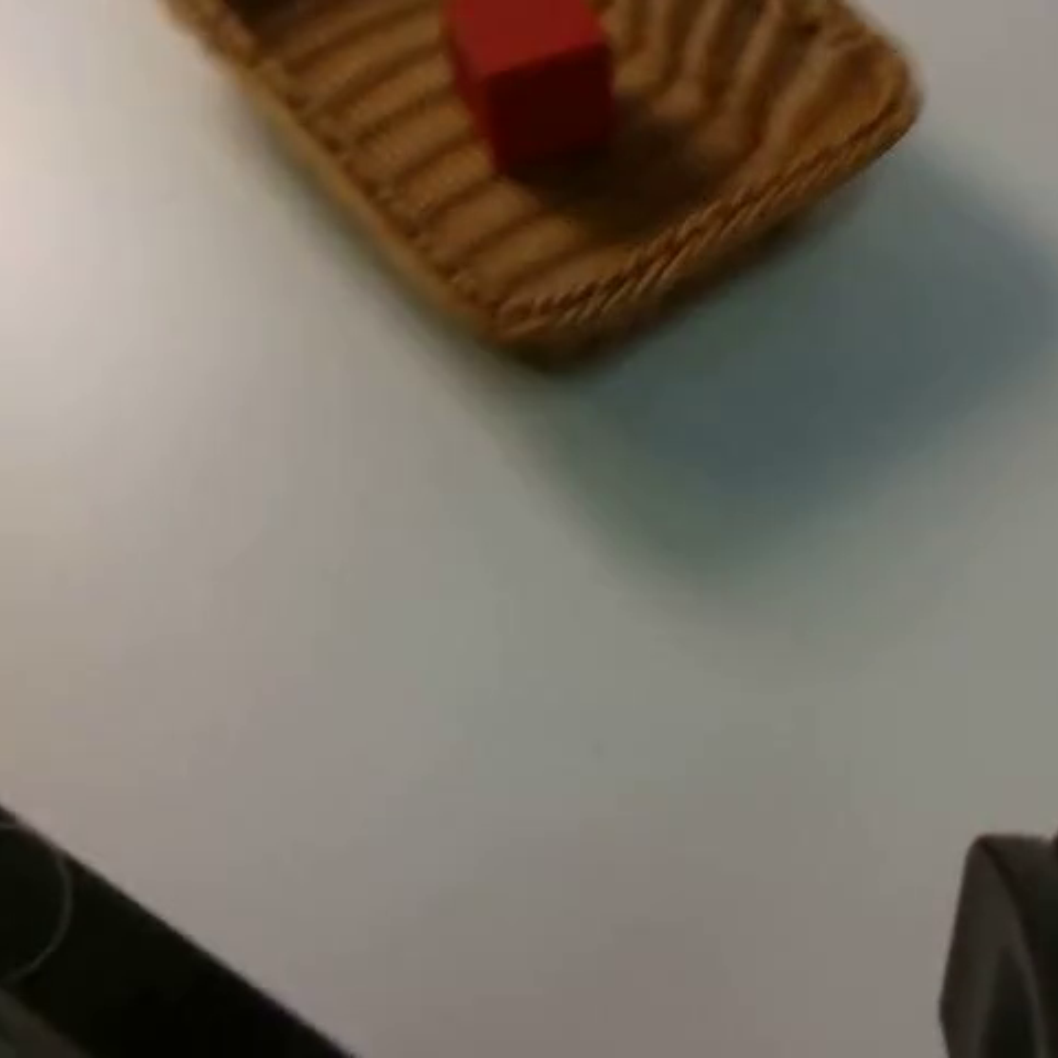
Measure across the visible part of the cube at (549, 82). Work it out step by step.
Actual size ~ 6.1 cm
Opposite edges: (456, 89), (610, 79)
Apparent size = sqrt((610 - 456)**2 + (89 - 79)**2) = 154 px
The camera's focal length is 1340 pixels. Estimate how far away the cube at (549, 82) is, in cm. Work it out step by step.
Depth = focal length * actual size / apparent size = 1340 * 6.1 / 154 = 53.1 cm
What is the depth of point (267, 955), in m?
0.40
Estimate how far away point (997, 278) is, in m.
0.51
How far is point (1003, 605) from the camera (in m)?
0.45
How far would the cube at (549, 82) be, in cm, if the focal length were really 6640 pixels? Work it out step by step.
Depth = focal length * actual size / apparent size = 6640 * 6.1 / 154 = 263.0 cm
